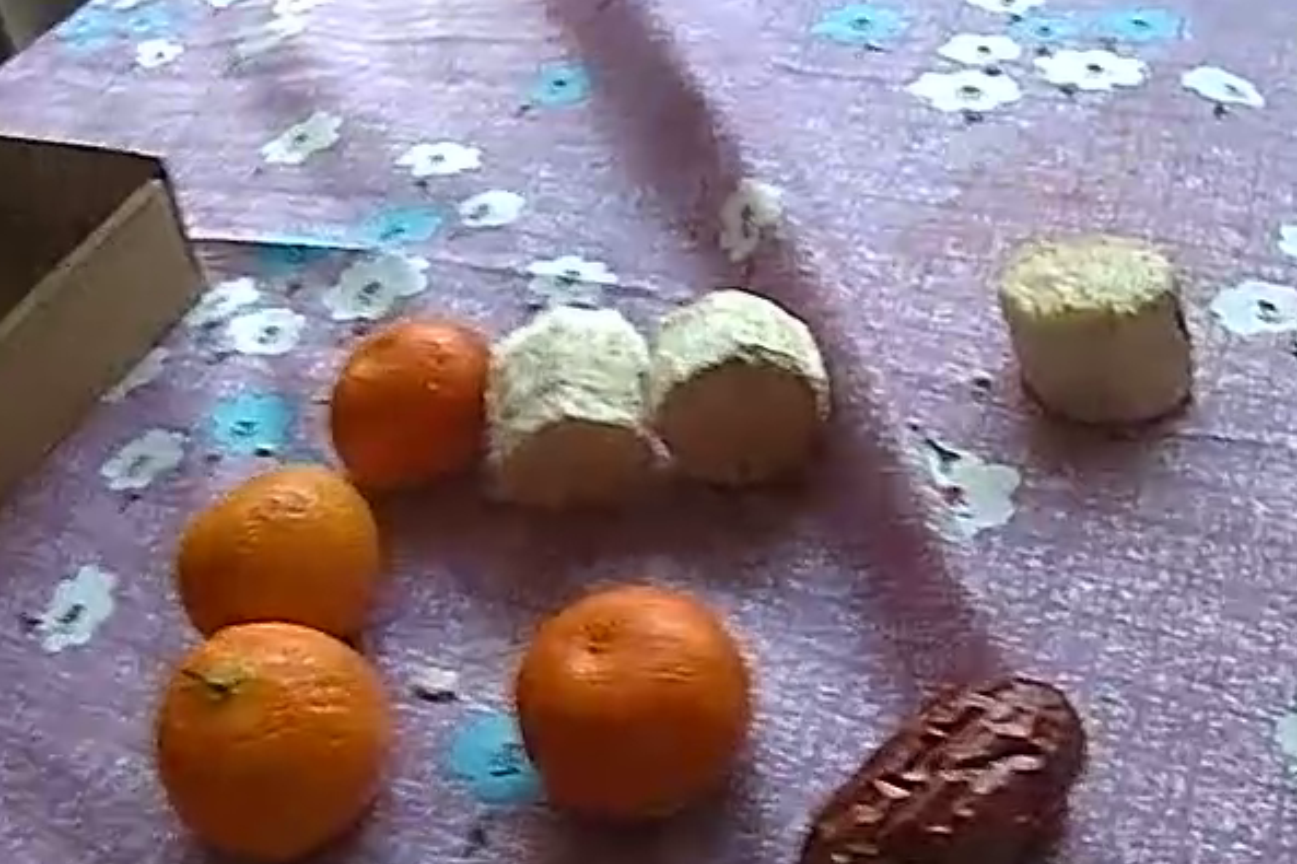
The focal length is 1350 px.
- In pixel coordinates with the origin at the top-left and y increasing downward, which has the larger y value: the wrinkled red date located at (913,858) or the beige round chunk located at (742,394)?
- the wrinkled red date
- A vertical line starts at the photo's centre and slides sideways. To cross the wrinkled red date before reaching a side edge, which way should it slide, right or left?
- right
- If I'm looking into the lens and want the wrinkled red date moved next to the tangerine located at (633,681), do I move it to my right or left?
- right
